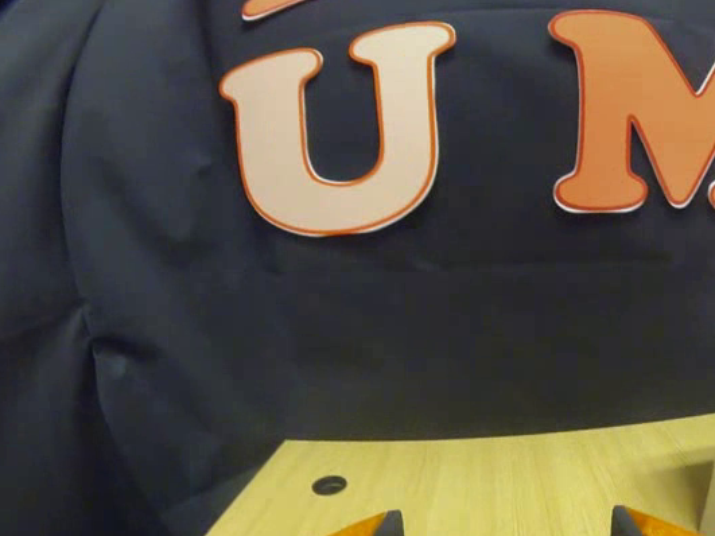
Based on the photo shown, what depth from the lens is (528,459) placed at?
0.471m

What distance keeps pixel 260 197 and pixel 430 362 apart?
315mm

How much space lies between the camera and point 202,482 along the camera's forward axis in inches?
21.97

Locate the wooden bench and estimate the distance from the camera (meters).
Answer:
(492, 515), 0.381 meters

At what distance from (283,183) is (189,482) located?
0.489m

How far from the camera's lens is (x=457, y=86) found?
0.444 metres

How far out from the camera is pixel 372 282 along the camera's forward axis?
20.63 inches

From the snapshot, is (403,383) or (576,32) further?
(403,383)

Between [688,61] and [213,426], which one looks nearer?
[688,61]

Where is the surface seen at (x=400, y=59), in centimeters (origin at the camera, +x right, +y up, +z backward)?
(2.8, 27.2, -44.6)

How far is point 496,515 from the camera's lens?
380 mm

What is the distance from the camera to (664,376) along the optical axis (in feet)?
1.462

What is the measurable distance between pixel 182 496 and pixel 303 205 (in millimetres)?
497

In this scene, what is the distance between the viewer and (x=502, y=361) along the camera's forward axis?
0.500m

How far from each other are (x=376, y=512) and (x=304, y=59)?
61.3 centimetres

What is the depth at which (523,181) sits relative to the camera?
0.450 m

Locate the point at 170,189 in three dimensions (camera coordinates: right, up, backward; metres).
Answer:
(-0.249, 0.121, -0.521)
